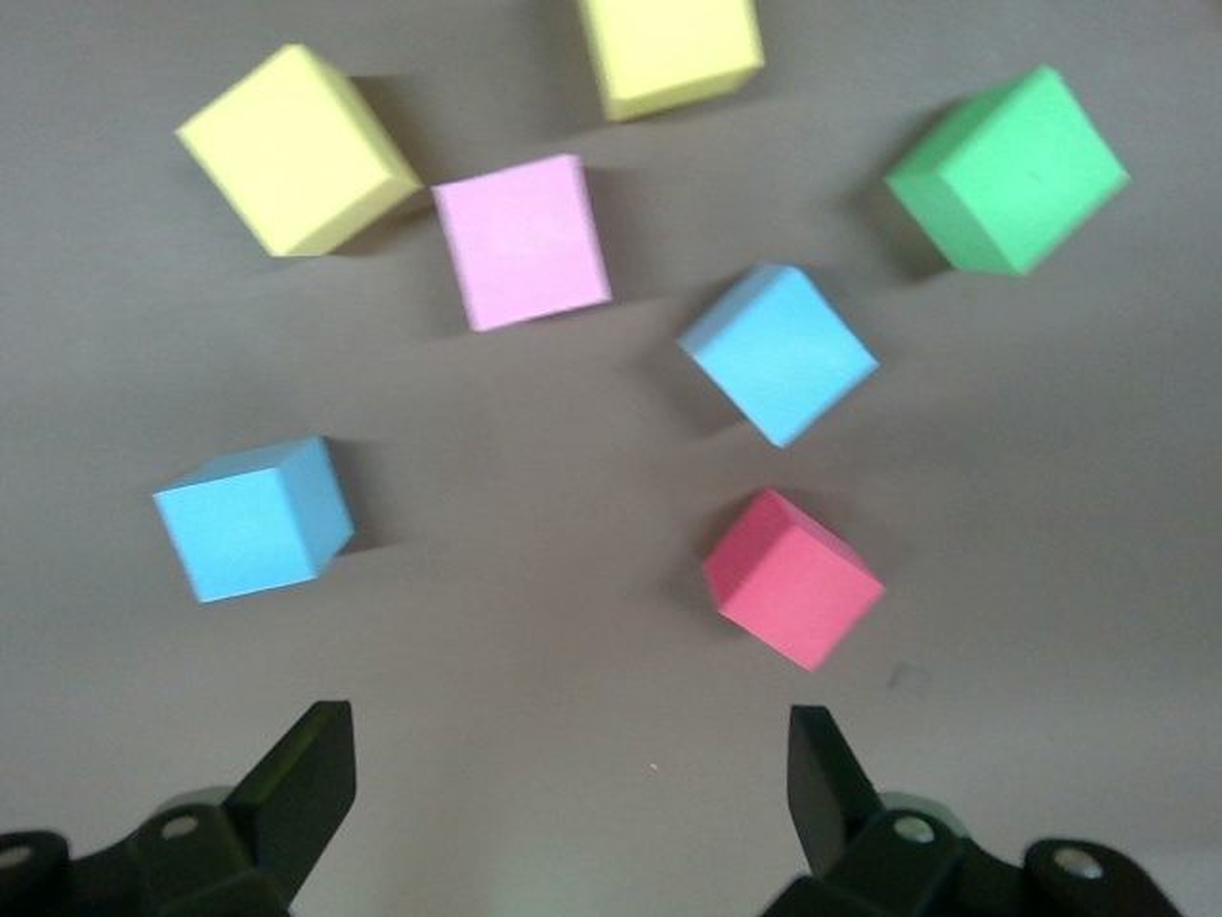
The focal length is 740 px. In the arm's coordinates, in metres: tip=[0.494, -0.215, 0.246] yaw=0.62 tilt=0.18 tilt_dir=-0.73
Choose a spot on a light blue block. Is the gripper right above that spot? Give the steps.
Light blue block: pixel (774, 344)
Where the gripper would land: (579, 460)
Error right in the picture ~ 0.091 m
Error up in the picture ~ 0.068 m
Picture right, in the arm's axes = (cos(yaw), sin(yaw)) = (cos(0.62), sin(0.62)) = (0.814, 0.581)
Picture up, in the arm's axes = (-sin(yaw), cos(yaw)) = (-0.581, 0.814)
Move = error right * picture right + error up * picture up = 0.091 * (0.814, 0.581) + 0.068 * (-0.581, 0.814) = (0.035, 0.108) m
Goal = tip + move = (0.494, -0.215) + (0.035, 0.108) = (0.529, -0.107) m
Length of the move = sqrt(0.035**2 + 0.108**2) = 0.114 m
Lined up (within 0.02 m)? 0.114 >= 0.02, so no
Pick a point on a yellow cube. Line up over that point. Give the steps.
Yellow cube: pixel (291, 144)
Where the gripper would land: (579, 460)
Error right in the picture ~ -0.112 m
Error up in the picture ~ 0.156 m
Picture right, in the arm's axes = (cos(yaw), sin(yaw)) = (cos(0.62), sin(0.62)) = (0.814, 0.581)
Picture up, in the arm's axes = (-sin(yaw), cos(yaw)) = (-0.581, 0.814)
Move = error right * picture right + error up * picture up = -0.112 * (0.814, 0.581) + 0.156 * (-0.581, 0.814) = (-0.182, 0.062) m
Goal = tip + move = (0.494, -0.215) + (-0.182, 0.062) = (0.312, -0.153) m
Length of the move = sqrt((-0.182)**2 + 0.062**2) = 0.192 m
Already lined up (within 0.02 m)? 0.192 >= 0.02, so no
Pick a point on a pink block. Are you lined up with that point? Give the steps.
Pink block: pixel (520, 224)
Where the gripper would land: (579, 460)
Error right in the picture ~ -0.020 m
Error up in the picture ~ 0.121 m
Picture right, in the arm's axes = (cos(yaw), sin(yaw)) = (cos(0.62), sin(0.62)) = (0.814, 0.581)
Picture up, in the arm's axes = (-sin(yaw), cos(yaw)) = (-0.581, 0.814)
Move = error right * picture right + error up * picture up = -0.020 * (0.814, 0.581) + 0.121 * (-0.581, 0.814) = (-0.087, 0.087) m
Goal = tip + move = (0.494, -0.215) + (-0.087, 0.087) = (0.407, -0.128) m
Length of the move = sqrt((-0.087)**2 + 0.087**2) = 0.123 m
Lined up (within 0.02 m)? 0.123 >= 0.02, so no
